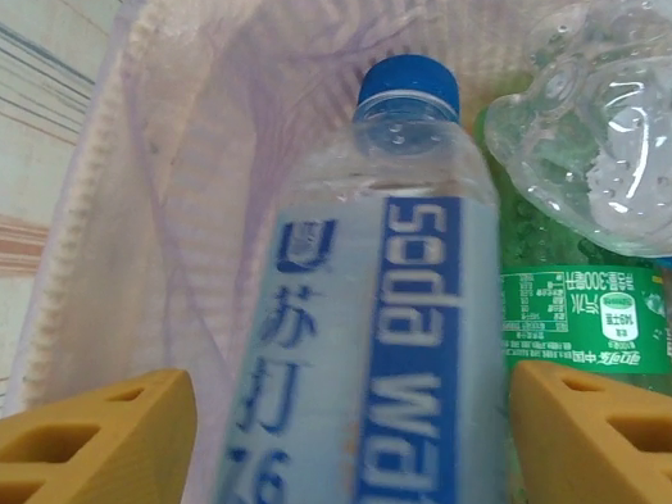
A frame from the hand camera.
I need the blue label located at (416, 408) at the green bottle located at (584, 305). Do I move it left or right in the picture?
right
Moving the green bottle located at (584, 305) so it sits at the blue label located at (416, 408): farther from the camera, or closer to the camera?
closer
